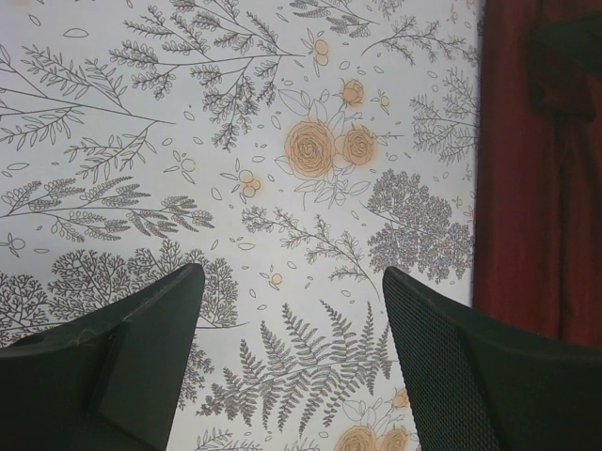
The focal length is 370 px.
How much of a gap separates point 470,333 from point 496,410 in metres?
0.02

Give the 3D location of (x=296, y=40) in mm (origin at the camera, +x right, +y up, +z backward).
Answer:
(2, 127, -247)

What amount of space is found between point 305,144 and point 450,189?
0.14 m

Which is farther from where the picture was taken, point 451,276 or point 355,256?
point 451,276

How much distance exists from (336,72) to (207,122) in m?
0.10

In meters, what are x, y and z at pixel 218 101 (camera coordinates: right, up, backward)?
(-0.046, 0.079, -0.227)

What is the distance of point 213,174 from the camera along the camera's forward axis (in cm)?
22.9

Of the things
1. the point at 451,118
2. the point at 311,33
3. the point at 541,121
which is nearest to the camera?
the point at 311,33

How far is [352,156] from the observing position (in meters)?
0.27

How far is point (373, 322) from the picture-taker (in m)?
0.29

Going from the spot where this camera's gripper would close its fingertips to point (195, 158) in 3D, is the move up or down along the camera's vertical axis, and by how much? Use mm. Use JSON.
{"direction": "up", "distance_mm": 61}

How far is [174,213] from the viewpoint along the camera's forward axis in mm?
220

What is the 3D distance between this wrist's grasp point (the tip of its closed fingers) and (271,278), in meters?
0.10

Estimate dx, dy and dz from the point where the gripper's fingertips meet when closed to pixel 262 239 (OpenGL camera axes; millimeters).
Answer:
(-19, 11, -96)

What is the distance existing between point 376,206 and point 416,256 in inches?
2.33

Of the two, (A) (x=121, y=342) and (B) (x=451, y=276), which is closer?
(A) (x=121, y=342)

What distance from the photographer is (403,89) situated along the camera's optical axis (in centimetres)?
29.0

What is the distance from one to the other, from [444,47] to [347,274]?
8.15 inches

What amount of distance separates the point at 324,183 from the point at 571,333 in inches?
13.63

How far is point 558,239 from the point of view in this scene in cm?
38.2

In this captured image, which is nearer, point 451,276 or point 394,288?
point 394,288

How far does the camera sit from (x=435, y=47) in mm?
302

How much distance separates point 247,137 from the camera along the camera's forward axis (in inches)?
9.32

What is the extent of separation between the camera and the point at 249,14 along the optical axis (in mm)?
232

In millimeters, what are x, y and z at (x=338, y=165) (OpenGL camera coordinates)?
(32, 46, -267)

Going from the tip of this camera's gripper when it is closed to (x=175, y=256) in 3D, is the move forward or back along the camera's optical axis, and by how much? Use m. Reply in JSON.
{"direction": "forward", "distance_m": 0.072}

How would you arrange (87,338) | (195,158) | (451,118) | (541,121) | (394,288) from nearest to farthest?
1. (87,338)
2. (394,288)
3. (195,158)
4. (451,118)
5. (541,121)
